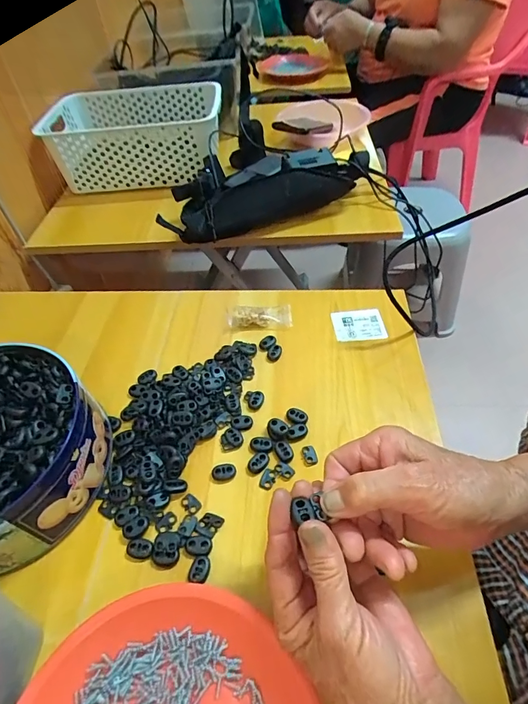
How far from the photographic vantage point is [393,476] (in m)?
0.243

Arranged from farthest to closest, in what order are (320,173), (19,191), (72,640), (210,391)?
1. (19,191)
2. (320,173)
3. (210,391)
4. (72,640)

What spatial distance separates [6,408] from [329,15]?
129.7 cm

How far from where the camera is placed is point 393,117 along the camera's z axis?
1147 millimetres

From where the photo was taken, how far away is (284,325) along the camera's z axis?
0.483 m

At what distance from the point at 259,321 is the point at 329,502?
0.268 m

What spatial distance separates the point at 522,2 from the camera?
1.101 metres

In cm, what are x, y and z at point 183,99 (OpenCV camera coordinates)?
(-16.3, -51.1, 81.5)

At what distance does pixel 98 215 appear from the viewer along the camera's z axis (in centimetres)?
77.4

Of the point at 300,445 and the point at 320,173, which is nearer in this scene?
the point at 300,445

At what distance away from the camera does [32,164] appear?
0.677 meters

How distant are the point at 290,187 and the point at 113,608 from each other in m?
0.559

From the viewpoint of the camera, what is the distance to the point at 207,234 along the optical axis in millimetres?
598

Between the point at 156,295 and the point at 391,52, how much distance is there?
3.291 feet

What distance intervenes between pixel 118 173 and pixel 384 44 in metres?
0.823

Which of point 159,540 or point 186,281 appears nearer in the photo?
point 159,540

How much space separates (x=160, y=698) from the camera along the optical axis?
10.45 inches

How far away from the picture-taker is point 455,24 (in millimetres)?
1004

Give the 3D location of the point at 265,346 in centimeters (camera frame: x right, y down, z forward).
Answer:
(0.2, -0.7, 46.5)

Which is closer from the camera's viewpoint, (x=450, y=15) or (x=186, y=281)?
(x=450, y=15)

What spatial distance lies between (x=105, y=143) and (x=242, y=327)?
449 mm

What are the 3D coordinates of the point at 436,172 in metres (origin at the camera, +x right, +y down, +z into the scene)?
(0.704, -0.731, 1.638)

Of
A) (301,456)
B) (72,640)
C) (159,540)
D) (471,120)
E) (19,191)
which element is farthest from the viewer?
(471,120)
